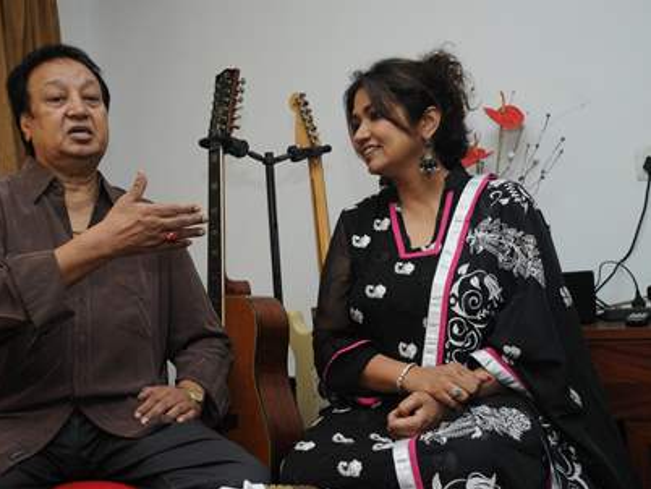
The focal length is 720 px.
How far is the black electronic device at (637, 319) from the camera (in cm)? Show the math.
Endpoints: (625, 318), (649, 318)
Physical span ≈ 5.6 cm
Span in the image = 649 − 625 = 24 px
Depth = focal length × physical span / span in the image = 720 × 5.6 / 24 = 168.0 cm
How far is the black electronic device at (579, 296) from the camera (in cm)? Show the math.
Endpoints: (578, 270), (583, 324)
Physical span ≈ 13.8 cm
Span in the image = √((583 − 578)² + (324 − 270)²) = 54 px
Depth = focal length × physical span / span in the image = 720 × 13.8 / 54 = 184.0 cm
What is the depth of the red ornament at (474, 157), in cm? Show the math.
Endpoints: (480, 145), (468, 167)
Physical span ≈ 7.6 cm
Span in the image = √((480 − 468)² + (167 − 145)²) = 25 px
Depth = focal length × physical span / span in the image = 720 × 7.6 / 25 = 218.9 cm
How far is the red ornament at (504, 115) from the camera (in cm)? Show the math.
Endpoints: (486, 114), (524, 114)
Physical span ≈ 11.5 cm
Span in the image = 524 − 486 = 38 px
Depth = focal length × physical span / span in the image = 720 × 11.5 / 38 = 217.9 cm
